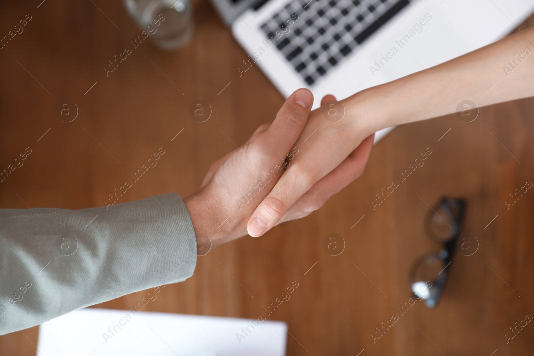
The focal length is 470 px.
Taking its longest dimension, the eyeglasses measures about 14 centimeters.
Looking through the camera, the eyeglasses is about 59 centimeters away.
